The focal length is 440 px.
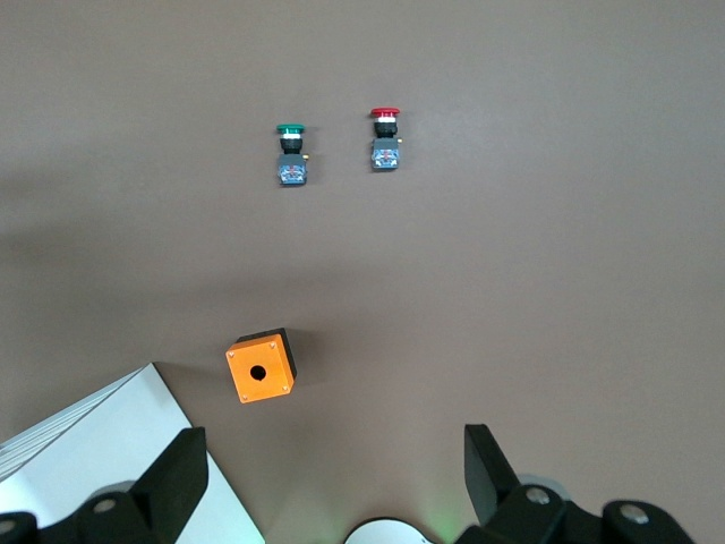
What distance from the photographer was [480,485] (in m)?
0.13

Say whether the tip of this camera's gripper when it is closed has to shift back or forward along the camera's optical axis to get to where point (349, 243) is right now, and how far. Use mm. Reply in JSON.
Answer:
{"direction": "forward", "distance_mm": 463}

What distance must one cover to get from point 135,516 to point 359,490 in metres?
0.67

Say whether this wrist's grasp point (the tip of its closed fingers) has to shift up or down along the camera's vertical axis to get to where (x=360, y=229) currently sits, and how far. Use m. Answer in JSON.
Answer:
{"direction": "up", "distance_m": 0.122}

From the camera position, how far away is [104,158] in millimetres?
607

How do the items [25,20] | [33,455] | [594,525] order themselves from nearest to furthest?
[594,525]
[33,455]
[25,20]

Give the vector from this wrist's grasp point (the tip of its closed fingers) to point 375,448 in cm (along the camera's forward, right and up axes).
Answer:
(52.5, 2.7, -21.5)

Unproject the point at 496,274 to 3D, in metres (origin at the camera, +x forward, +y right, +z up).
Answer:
(0.634, 0.190, -0.002)

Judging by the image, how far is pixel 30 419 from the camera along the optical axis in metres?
0.68

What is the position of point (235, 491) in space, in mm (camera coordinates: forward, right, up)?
(705, -211, -353)

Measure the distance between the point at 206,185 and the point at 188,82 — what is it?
0.14 meters

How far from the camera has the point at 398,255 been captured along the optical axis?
63.0 cm

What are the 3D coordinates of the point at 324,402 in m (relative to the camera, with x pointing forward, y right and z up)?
(0.675, -0.063, -0.199)

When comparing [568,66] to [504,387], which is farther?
[504,387]

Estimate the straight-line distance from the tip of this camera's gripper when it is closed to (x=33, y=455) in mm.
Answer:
411

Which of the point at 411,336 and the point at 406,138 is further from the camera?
the point at 411,336

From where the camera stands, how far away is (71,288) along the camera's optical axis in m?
0.64

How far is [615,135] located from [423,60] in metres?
0.28

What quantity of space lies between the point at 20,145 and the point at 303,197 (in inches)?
15.66

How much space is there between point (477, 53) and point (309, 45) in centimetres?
22.2

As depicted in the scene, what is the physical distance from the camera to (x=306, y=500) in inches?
27.88

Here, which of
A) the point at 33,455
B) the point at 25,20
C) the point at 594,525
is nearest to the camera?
the point at 594,525

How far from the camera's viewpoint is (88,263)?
635 mm

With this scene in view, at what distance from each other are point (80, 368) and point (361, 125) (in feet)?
1.83

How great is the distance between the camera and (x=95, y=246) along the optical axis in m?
0.63

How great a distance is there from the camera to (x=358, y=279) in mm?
637
